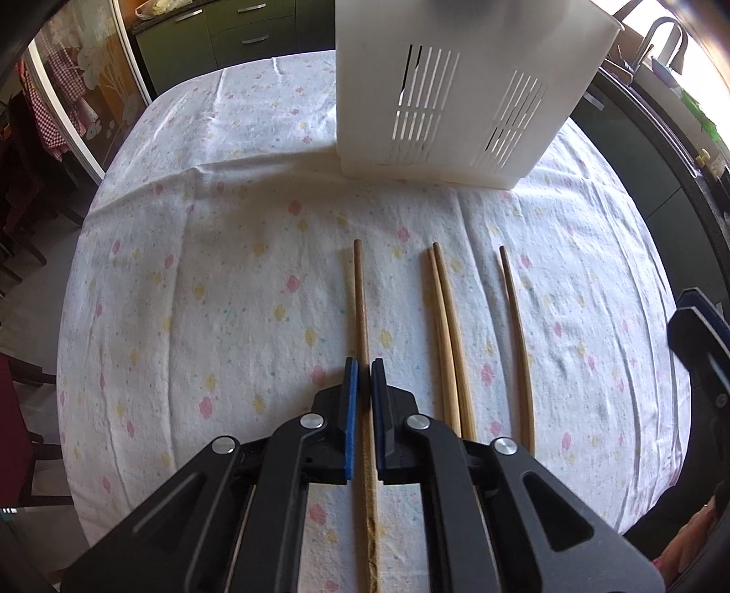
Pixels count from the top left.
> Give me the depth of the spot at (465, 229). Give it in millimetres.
163 mm
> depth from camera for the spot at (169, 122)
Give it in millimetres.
199 mm
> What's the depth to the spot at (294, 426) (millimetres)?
76 mm
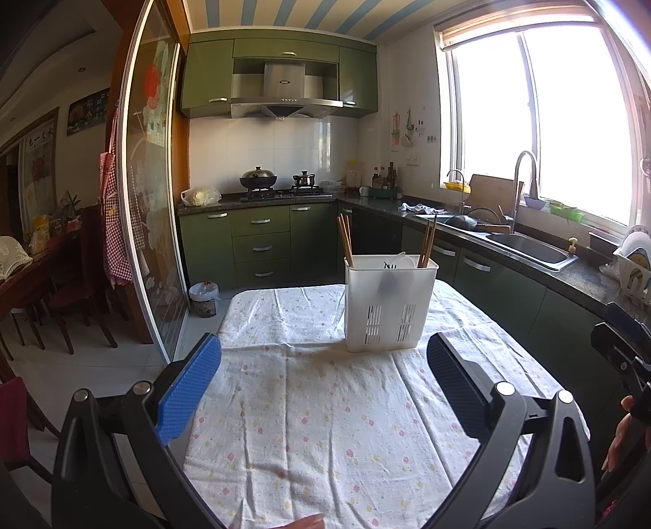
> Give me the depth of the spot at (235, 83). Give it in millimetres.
1817 mm
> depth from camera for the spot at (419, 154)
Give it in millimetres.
1737 mm
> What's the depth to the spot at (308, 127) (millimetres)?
2234 mm
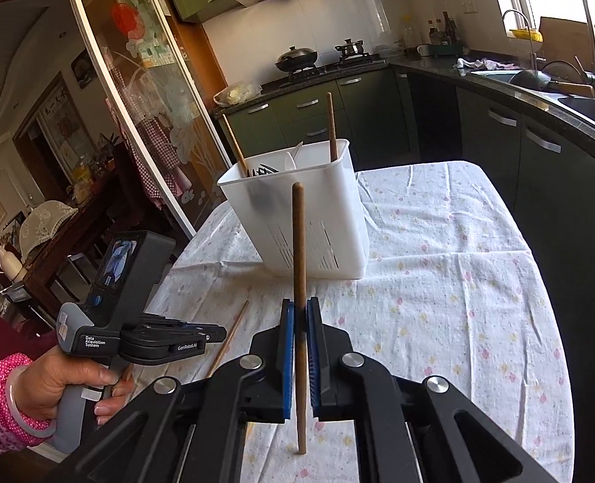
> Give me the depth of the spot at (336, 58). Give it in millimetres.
1884 mm
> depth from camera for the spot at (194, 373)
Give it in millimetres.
293 mm
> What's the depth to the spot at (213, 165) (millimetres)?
1677 mm
